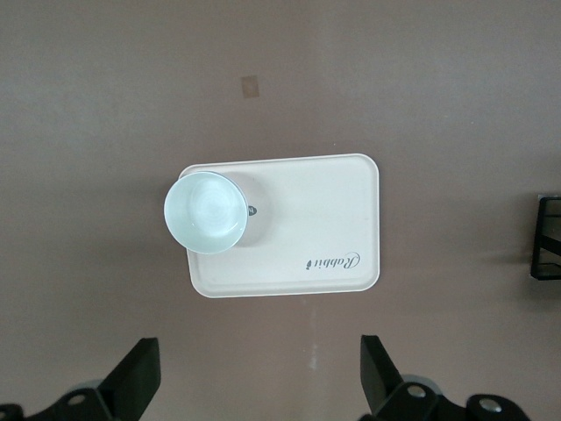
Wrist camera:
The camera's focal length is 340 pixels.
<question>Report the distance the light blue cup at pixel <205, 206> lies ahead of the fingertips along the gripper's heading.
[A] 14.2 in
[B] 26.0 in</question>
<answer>A</answer>
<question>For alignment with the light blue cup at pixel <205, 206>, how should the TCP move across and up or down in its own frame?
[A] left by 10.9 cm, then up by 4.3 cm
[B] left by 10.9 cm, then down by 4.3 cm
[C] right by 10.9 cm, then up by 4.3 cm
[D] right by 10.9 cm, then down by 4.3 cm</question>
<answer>A</answer>
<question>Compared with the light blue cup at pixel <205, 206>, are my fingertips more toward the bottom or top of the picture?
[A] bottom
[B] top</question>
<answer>A</answer>
